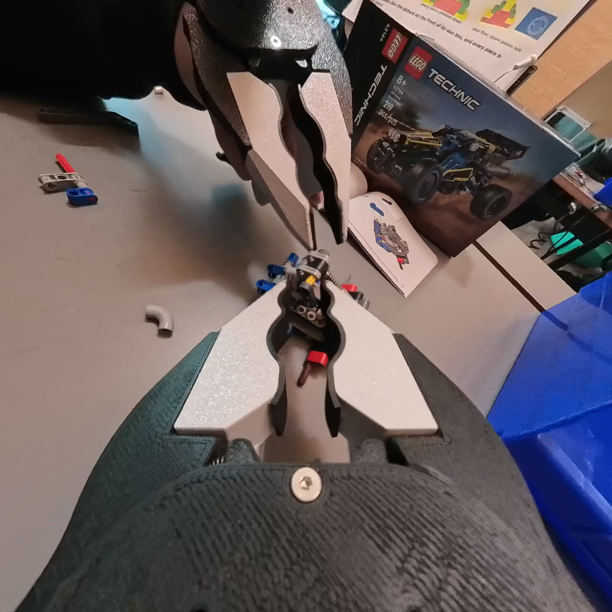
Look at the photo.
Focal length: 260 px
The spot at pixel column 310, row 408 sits 6.5 inches from the camera.
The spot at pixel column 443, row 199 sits 12.1 inches from the camera.
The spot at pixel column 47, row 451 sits 4.4 inches from the camera.
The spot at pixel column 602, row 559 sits 5.9 inches from the camera.
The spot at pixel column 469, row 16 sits 12.7 inches from the camera.
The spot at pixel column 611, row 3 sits 10.4 inches from the camera.
